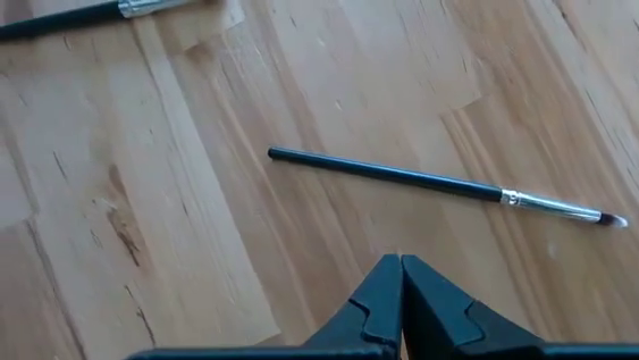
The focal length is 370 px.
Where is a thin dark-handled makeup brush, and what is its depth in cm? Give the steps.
Location: (450, 185)
Edges: (270, 149), (627, 221)
Span in the image = √((627 - 270)² + (221 - 149)²) = 364 px
Real span ≈ 15.7 cm
Depth = focal length × real span / span in the image = 370 × 15.7 / 364 = 16.0 cm
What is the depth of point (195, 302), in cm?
16.9
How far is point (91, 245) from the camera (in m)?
0.176
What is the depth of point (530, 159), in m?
0.162
